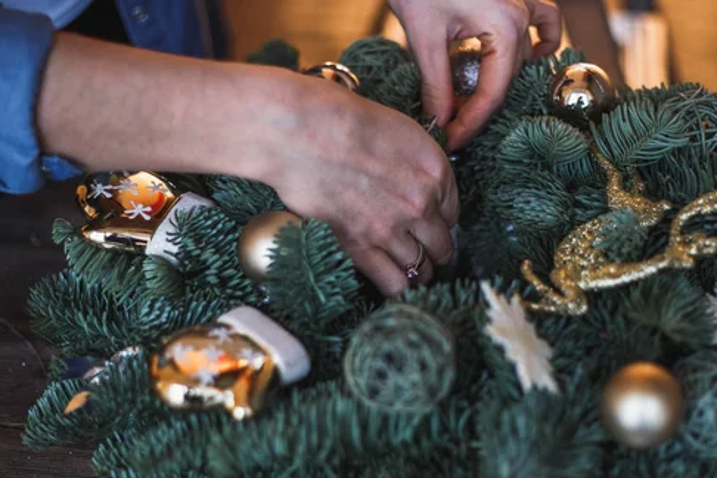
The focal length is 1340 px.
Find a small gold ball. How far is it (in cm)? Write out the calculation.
Location: (642, 404)
Opposite edges: (629, 446), (655, 365)
Apparent size = √((655 − 629)² + (446 − 365)²) = 85 px
Physical size ≈ 3.9 cm
Depth = focal length × physical size / apparent size = 1340 × 3.9 / 85 = 61.5 cm
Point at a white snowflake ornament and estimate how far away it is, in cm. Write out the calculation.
Location: (520, 341)
Opposite edges: (484, 282), (553, 393)
Apparent size = √((553 − 484)² + (393 − 282)²) = 131 px
Physical size ≈ 6.2 cm
Depth = focal length × physical size / apparent size = 1340 × 6.2 / 131 = 63.4 cm
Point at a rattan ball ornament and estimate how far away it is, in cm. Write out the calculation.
Location: (400, 360)
Opposite edges: (344, 369), (453, 351)
Apparent size = √((453 − 344)² + (369 − 351)²) = 110 px
Physical size ≈ 5.0 cm
Depth = focal length × physical size / apparent size = 1340 × 5.0 / 110 = 60.9 cm
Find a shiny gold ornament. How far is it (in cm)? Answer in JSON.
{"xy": [608, 273], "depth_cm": 67.8}
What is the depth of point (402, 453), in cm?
64.4
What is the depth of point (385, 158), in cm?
73.5
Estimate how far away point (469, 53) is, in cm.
87.1
